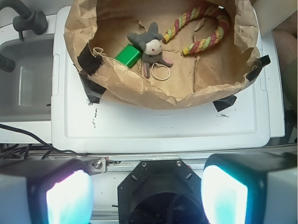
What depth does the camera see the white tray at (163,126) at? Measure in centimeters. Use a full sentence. The white tray at (163,126) sits 28.7 cm from the camera.
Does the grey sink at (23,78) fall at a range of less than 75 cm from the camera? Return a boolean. True
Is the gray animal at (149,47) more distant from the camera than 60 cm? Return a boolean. False
